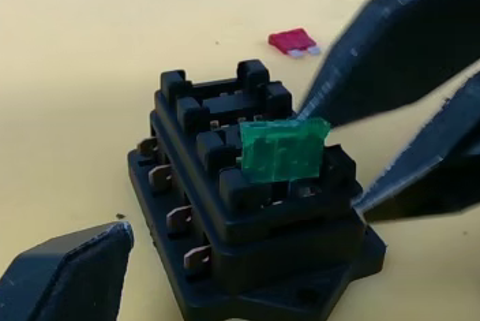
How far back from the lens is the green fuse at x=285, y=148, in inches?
From the viewpoint of this photo, the green fuse at x=285, y=148 is 4 inches away.
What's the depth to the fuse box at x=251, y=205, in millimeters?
The fuse box at x=251, y=205 has a depth from the camera of 113 millimeters.
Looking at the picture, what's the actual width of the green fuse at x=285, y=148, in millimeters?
The green fuse at x=285, y=148 is approximately 18 millimeters in width.
